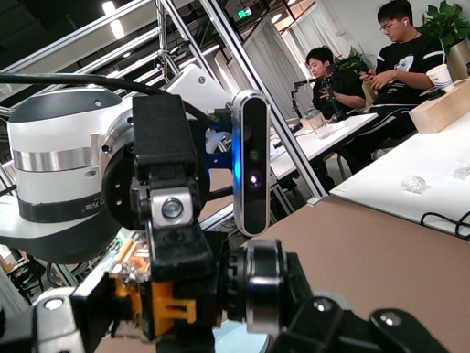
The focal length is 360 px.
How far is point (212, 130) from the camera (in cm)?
22.1
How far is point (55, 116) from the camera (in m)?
0.262
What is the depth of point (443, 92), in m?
1.280
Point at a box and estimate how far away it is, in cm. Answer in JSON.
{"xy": [438, 113], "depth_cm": 122.2}
